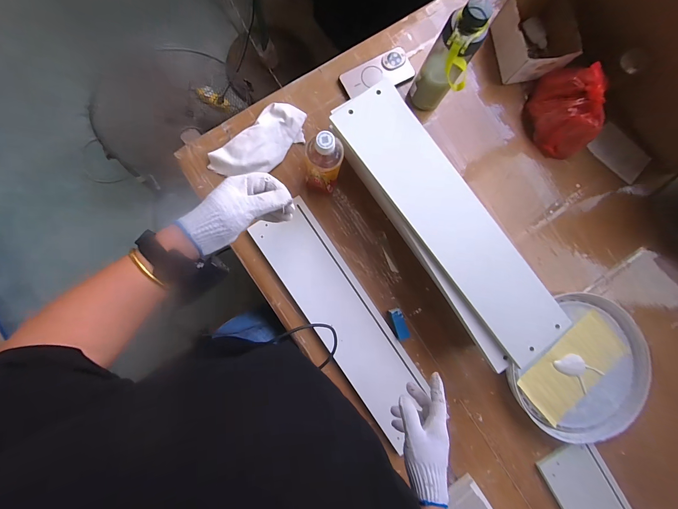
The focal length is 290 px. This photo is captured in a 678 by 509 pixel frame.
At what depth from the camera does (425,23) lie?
0.67 meters

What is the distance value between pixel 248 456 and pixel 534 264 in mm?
742

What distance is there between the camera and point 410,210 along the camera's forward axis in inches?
24.80

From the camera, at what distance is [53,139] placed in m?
1.75

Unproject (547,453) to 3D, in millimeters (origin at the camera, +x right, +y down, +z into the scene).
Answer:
(457, 436, 631)

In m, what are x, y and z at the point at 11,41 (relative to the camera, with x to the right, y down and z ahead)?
(-1.710, -1.110, 1.500)

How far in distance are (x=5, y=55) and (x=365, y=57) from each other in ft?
6.78

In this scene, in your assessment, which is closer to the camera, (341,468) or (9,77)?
(341,468)

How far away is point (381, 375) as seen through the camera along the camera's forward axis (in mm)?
609

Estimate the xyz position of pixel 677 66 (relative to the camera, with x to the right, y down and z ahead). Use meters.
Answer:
(0.845, -0.470, 0.719)

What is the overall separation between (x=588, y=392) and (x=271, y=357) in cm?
70.0

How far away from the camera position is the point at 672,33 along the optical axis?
1.885 ft

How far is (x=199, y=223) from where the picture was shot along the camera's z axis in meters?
0.33

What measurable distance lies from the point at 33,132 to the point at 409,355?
94.46 inches

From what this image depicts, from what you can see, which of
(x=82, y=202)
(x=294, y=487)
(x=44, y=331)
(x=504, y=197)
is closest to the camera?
(x=44, y=331)

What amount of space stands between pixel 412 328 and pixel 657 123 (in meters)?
0.93

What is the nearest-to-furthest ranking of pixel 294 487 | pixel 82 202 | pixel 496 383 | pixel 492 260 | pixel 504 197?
pixel 294 487 → pixel 492 260 → pixel 496 383 → pixel 504 197 → pixel 82 202

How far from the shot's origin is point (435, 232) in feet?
2.06

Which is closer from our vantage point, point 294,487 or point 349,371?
point 294,487

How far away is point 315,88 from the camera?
2.127ft

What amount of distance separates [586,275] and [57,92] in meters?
2.67

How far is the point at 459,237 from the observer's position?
601mm
